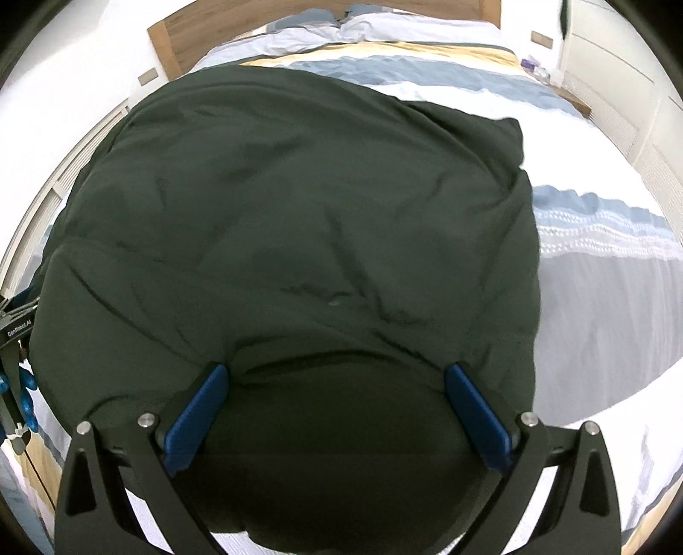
Depth reading at the surface at (401, 304)?
The surface at (401, 304) sits about 12.4 cm away.
Estimate the camera's range to the surface at (266, 268).
12.8 cm from the camera.
Can you tell how far the surface at (398, 284) is from the camera?
Close to 12.7 cm.
